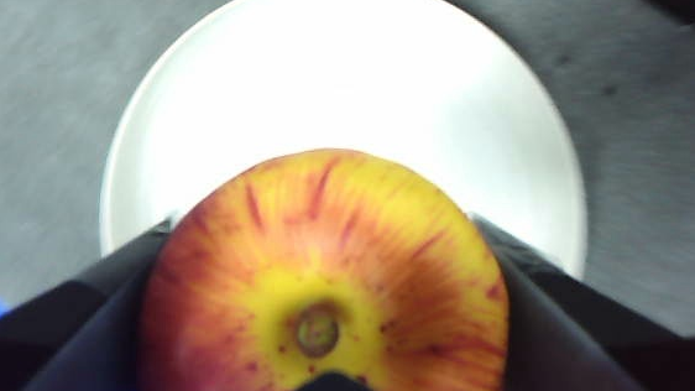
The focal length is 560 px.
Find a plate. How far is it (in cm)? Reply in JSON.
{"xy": [367, 64], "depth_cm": 26.3}
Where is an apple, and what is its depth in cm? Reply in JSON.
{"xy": [327, 260], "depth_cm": 8.8}
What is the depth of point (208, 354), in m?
0.085
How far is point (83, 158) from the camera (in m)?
0.277
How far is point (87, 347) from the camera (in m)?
0.085
